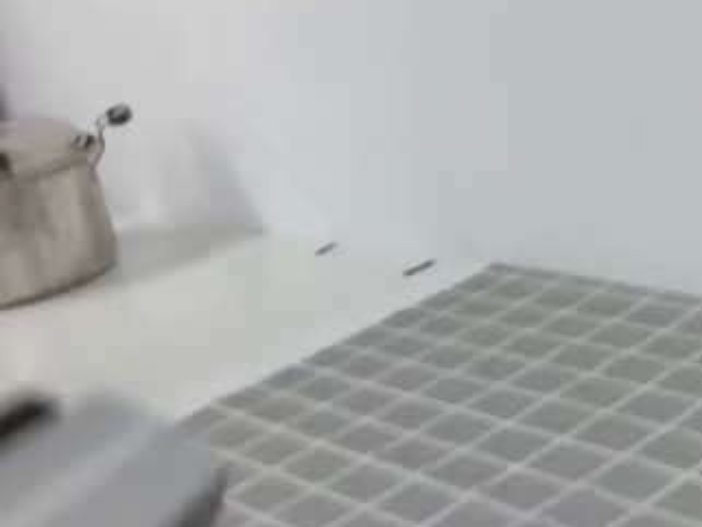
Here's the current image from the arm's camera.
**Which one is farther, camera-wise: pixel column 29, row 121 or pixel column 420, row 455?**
Pixel column 29, row 121

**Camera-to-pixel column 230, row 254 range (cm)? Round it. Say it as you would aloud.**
One hundred thirty-one centimetres

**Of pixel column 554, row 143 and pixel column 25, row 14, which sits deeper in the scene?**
Pixel column 25, row 14

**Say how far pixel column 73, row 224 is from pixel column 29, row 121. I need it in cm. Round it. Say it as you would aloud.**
Fourteen centimetres

